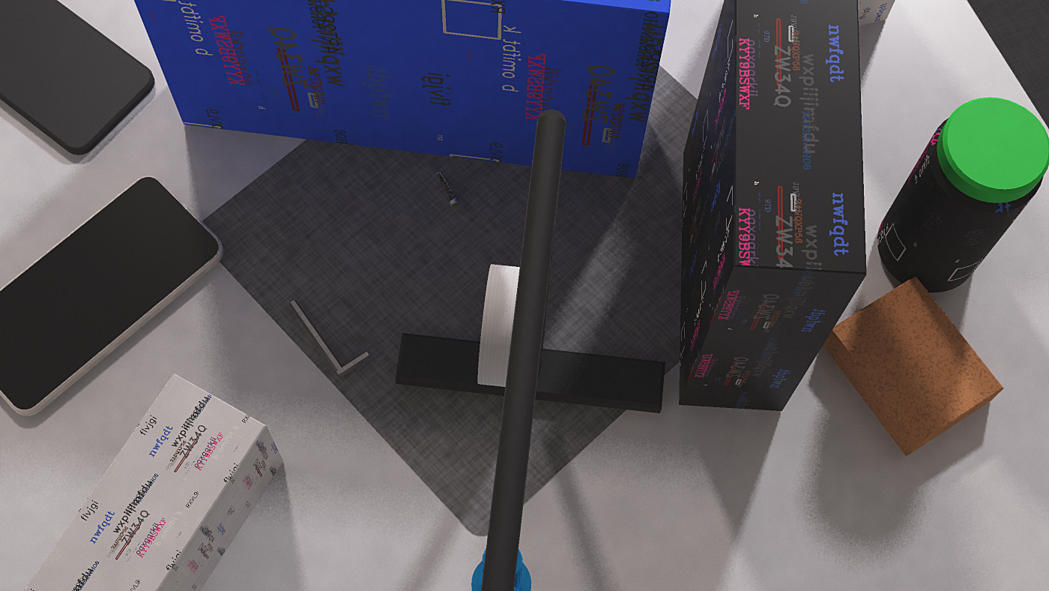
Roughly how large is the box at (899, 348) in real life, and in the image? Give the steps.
True size ≈ 8.6 cm
Opposite edges: (867, 306), (955, 423)
Size in the image = sqrt((955 - 867)^2 + (423 - 306)^2) = 146 px
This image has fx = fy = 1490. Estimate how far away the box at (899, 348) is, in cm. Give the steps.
Depth = focal length * true size / size in the image = 1490 * 8.6 / 146 = 87.8 cm
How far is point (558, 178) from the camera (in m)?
0.593
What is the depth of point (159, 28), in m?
0.852
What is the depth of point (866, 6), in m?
0.978
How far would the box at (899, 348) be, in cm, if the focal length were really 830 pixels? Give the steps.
Depth = focal length * true size / size in the image = 830 * 8.6 / 146 = 48.9 cm
